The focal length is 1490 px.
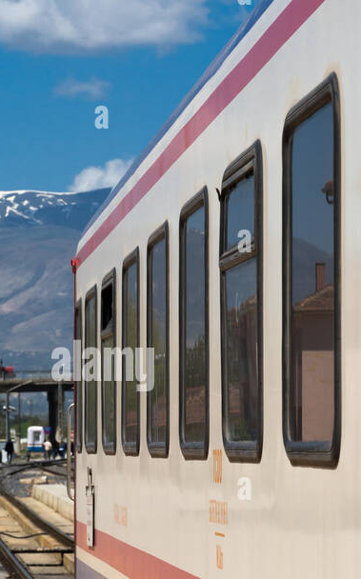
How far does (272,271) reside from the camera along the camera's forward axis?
500 cm

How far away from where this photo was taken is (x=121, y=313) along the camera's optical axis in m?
8.89

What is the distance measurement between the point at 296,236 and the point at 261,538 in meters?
1.06

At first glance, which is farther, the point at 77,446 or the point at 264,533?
the point at 77,446

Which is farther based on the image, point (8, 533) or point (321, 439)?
point (8, 533)

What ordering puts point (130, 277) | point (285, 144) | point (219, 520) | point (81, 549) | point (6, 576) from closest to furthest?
point (285, 144) → point (219, 520) → point (130, 277) → point (81, 549) → point (6, 576)

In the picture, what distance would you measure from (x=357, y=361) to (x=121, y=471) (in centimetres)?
501

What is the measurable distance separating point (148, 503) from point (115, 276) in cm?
187

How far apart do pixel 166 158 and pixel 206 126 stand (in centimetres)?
104

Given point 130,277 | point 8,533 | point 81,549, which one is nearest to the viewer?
point 130,277

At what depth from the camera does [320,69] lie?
439cm

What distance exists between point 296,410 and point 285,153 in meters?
0.85

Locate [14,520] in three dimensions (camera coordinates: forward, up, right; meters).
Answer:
(36.59, -5.73, -4.11)

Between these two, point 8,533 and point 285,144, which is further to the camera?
point 8,533

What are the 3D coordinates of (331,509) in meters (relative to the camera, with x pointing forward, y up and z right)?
(4.12, -0.61, 0.42)

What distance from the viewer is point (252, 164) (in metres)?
5.28

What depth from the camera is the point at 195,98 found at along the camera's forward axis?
6613mm

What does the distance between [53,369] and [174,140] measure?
3810 millimetres

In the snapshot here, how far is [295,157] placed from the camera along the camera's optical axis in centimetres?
473

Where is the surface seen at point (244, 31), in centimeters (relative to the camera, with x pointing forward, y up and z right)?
(565, 95, 23)

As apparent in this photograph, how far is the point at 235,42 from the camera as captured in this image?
19.1ft

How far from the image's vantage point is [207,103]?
20.6 ft

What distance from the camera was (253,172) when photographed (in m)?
5.26
